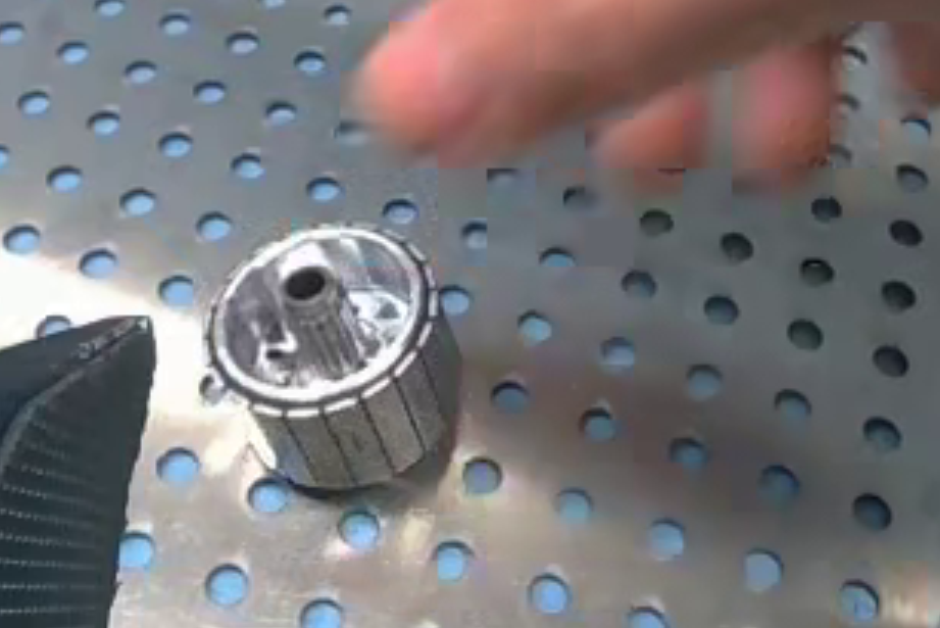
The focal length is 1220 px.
A grasp on the roller at (335, 353) requires a jaw opening of about 3.4 cm.
In this image, the depth of the roller at (335, 353) is roughly 18.4 cm.
